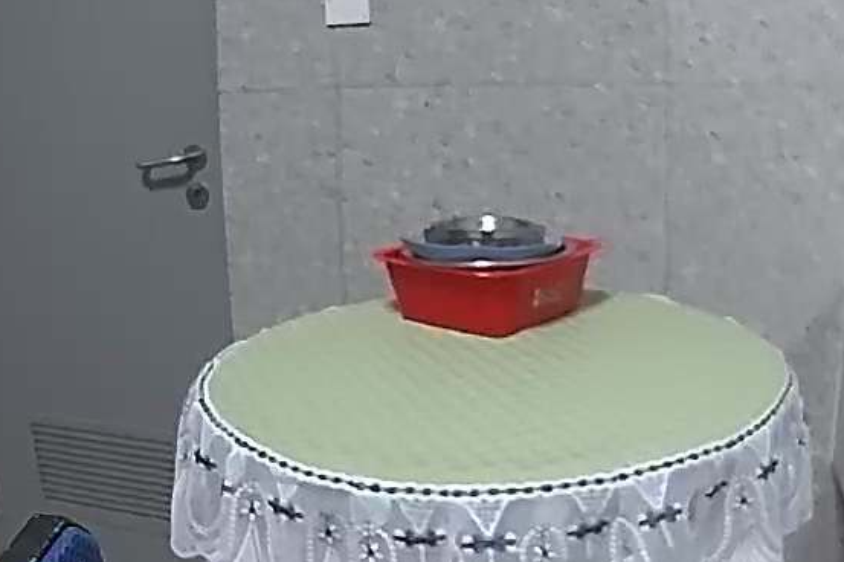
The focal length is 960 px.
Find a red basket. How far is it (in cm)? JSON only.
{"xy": [444, 297], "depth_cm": 115.6}
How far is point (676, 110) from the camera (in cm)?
171.9
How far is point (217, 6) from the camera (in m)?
1.732
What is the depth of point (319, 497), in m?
0.708
